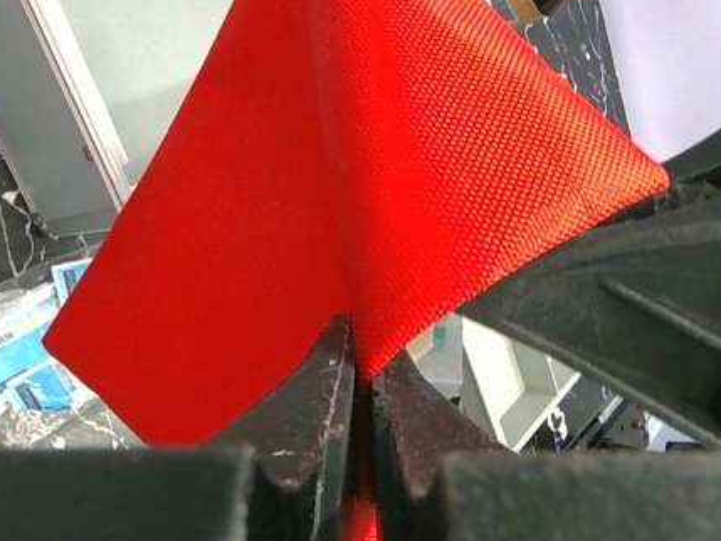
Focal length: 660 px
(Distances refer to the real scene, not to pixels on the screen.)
<question>How far is it from pixel (207, 284) over to pixel (609, 189)?</question>
<answer>10.0 centimeters</answer>
<question>What's nearer the camera in this picture, pixel (419, 311) or pixel (152, 141)?</question>
<answer>Pixel (419, 311)</answer>
<question>I wonder if pixel (31, 289) is further away from the camera than pixel (609, 189).</question>
<answer>Yes</answer>
<question>Pixel (419, 311) to pixel (31, 289), how far?</question>
<answer>26.8 centimeters</answer>
